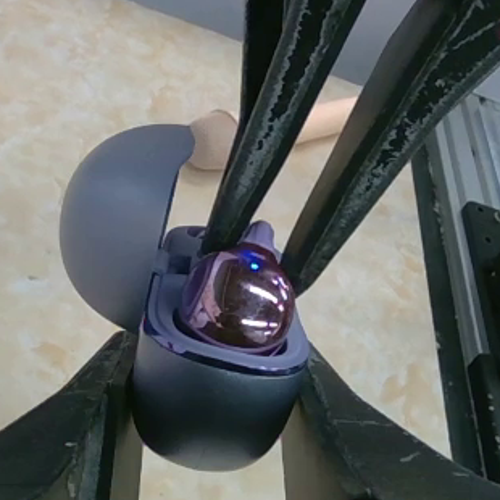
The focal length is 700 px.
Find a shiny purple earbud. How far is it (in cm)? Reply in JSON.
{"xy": [239, 291], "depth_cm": 10.5}
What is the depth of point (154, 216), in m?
0.106
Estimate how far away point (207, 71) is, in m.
0.671
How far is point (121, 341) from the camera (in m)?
0.140
